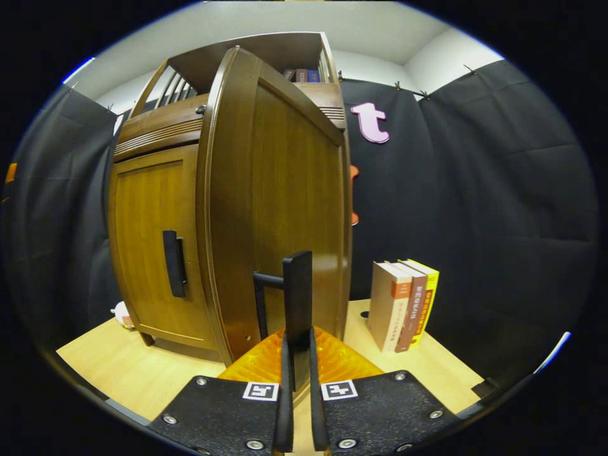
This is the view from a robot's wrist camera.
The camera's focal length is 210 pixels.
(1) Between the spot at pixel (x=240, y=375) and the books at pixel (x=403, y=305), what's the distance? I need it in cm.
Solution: 49.9 centimetres
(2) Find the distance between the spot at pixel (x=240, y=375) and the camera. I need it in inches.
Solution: 2.8 inches
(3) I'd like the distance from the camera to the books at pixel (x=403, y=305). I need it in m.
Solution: 0.448 metres
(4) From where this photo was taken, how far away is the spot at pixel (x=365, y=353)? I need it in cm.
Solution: 48.9 centimetres
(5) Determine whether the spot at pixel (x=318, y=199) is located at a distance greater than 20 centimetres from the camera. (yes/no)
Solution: yes
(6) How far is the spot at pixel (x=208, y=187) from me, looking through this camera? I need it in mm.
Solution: 123 millimetres
